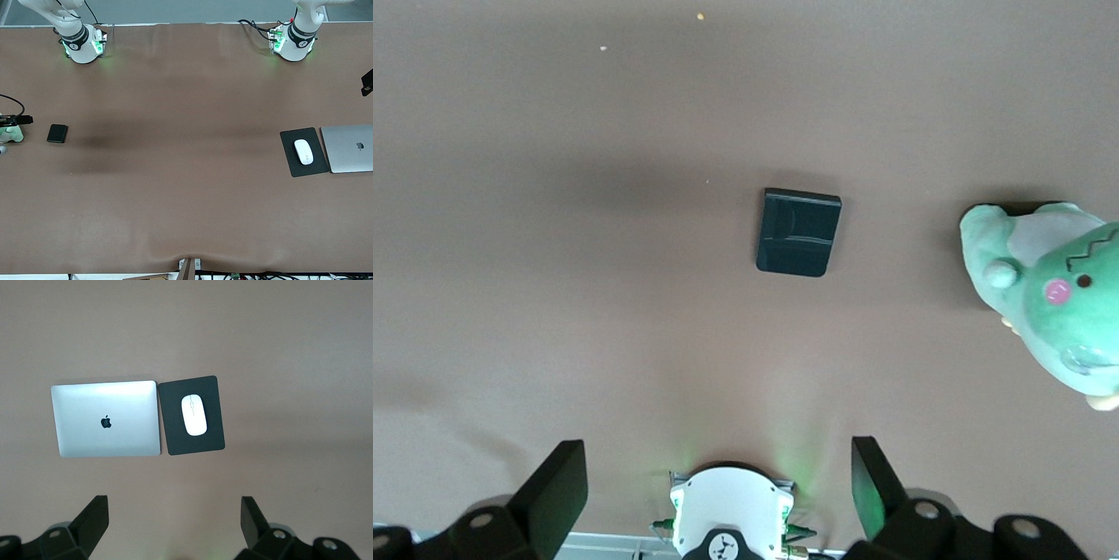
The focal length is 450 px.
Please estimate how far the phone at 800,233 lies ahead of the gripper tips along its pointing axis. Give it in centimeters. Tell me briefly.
Roughly 27.9 centimetres ahead of the tips.
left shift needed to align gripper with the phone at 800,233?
no
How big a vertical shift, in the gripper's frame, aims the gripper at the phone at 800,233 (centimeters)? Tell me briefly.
Nudge it 7.5 centimetres up.
